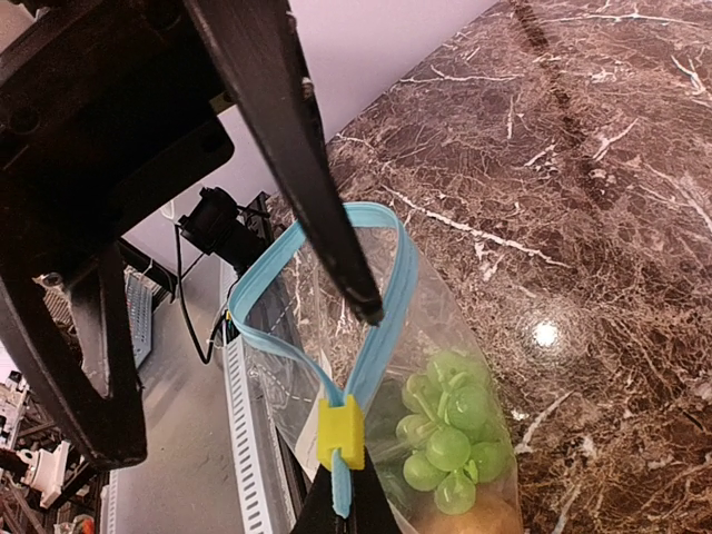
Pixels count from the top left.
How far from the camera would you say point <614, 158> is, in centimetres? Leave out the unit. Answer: 27.1
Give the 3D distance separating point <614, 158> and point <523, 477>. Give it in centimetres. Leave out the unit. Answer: 27.1
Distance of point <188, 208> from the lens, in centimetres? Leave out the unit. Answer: 48.8
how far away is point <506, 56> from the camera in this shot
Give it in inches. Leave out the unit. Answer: 18.6
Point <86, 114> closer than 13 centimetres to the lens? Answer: yes
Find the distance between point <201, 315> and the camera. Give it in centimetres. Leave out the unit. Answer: 62.2
